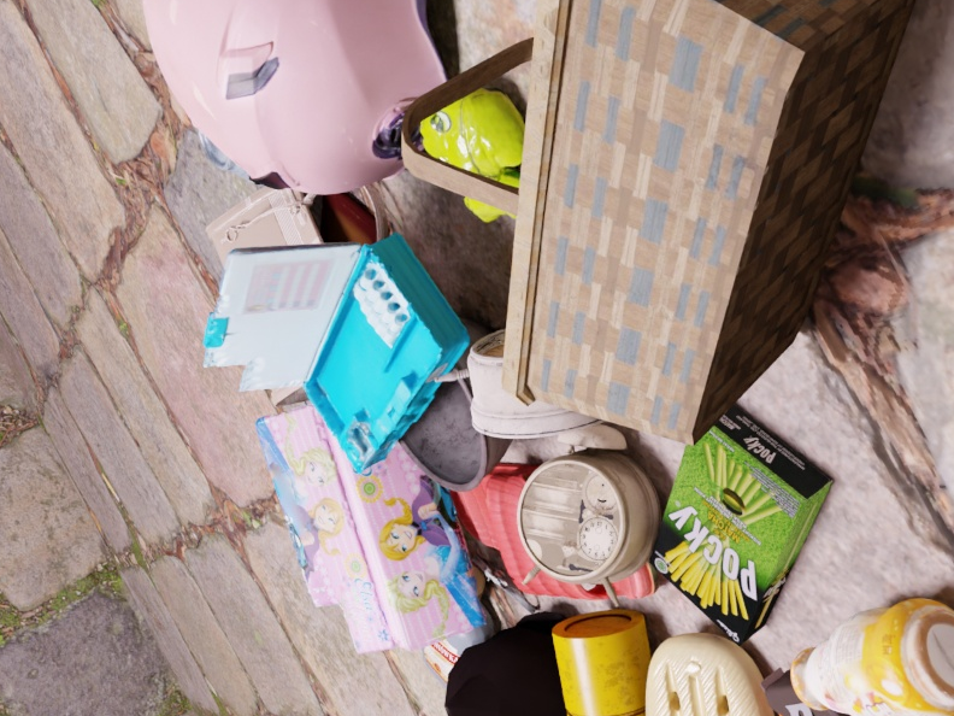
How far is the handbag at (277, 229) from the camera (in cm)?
92.3
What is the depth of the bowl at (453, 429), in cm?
83.3
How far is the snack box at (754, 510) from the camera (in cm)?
67.5
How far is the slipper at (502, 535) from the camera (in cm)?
85.2
